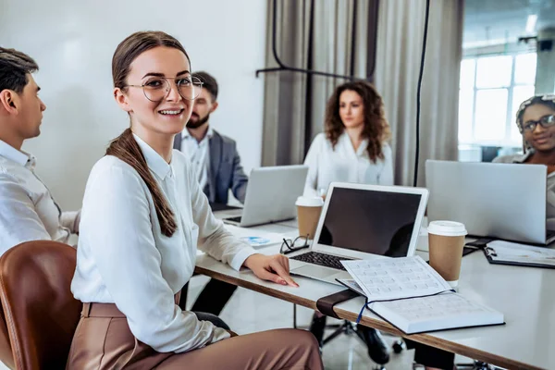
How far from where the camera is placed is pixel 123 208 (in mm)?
1024

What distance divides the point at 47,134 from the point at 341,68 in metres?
2.20

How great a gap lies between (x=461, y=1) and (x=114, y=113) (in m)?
2.16

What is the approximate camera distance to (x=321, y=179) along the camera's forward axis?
2.86 metres

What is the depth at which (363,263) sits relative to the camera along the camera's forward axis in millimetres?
1248

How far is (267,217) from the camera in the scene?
2.06 m

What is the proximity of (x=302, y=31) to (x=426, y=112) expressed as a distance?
1110 mm

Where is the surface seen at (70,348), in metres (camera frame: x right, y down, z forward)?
(-0.45, 0.35, 1.08)

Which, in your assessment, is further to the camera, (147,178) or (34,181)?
(34,181)

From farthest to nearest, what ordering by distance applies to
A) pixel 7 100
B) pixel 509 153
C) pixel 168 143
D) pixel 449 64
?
pixel 449 64 > pixel 509 153 > pixel 7 100 > pixel 168 143

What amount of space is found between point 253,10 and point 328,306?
3025mm

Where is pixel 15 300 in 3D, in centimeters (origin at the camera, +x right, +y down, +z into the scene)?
(-53, 23, 102)

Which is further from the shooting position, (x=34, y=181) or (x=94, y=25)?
(x=94, y=25)

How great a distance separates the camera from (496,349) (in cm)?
87

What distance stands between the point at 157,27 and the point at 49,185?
1.16 metres

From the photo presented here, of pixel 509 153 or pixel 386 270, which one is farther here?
pixel 509 153

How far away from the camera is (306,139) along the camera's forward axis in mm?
3961

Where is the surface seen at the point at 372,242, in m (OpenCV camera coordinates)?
(0.27, 0.17, 1.44)

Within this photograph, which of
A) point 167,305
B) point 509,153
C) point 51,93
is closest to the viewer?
point 167,305

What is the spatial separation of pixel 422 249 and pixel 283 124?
239cm

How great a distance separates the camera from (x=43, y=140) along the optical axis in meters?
2.59

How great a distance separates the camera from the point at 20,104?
1.56 m

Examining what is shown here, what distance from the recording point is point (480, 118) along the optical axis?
2.59 metres
